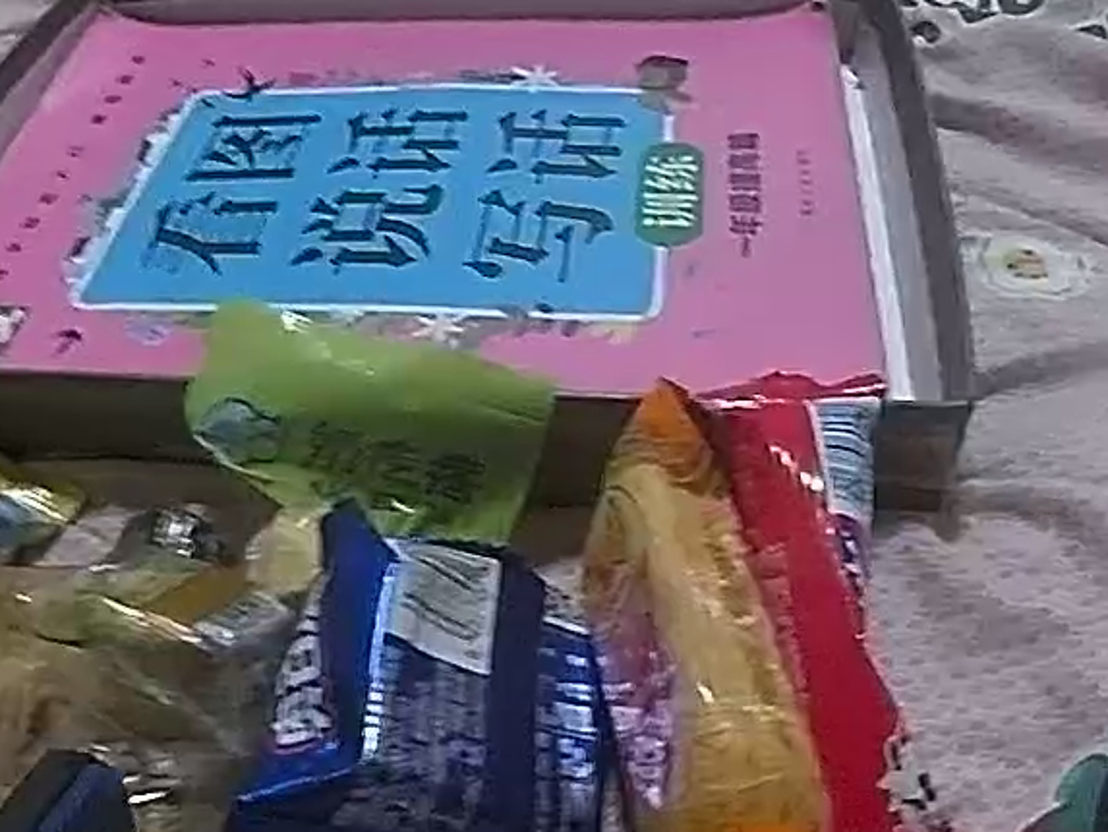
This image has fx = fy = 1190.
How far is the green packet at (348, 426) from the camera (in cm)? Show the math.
Physical size ≈ 7.7 cm
Endpoints: (188, 390), (535, 469)
Size in the image = √((535 - 188)² + (469 - 390)²) = 356 px
Distance = focal length × physical size / size in the image = 1190 × 7.7 / 356 = 25.7 cm
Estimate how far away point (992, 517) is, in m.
0.25
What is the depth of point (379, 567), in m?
0.20
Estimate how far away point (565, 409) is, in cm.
24.8
